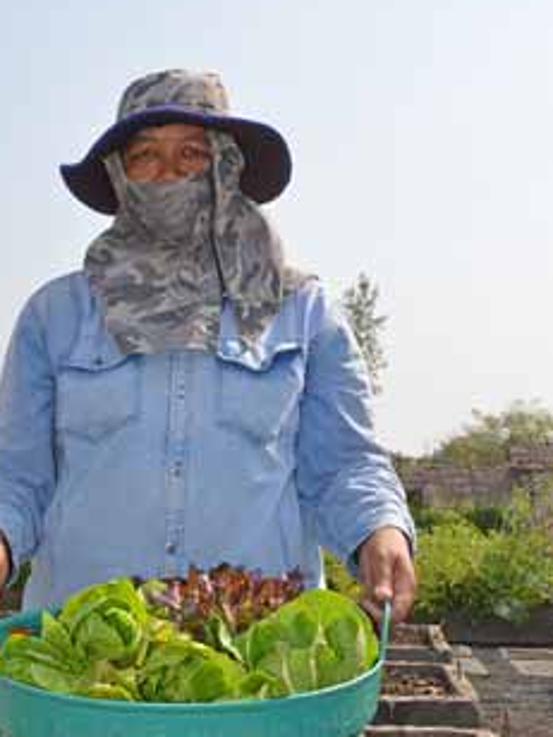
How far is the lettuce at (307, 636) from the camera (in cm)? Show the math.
Endpoints: (240, 658), (371, 625)
Physical size ≈ 17.2 cm
Apparent size = √((371 - 240)² + (658 - 625)²) = 135 px
Focal length ≈ 1110 px
Distance from the camera = focal length × physical size / apparent size = 1110 × 17.2 / 135 = 141.4 cm
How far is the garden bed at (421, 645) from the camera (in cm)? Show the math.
Endpoints: (389, 646), (453, 653)
Physical size ≈ 37.0 cm
Apparent size = √((453 - 389)² + (653 - 646)²) = 64 px
Distance from the camera = focal length × physical size / apparent size = 1110 × 37.0 / 64 = 641.7 cm
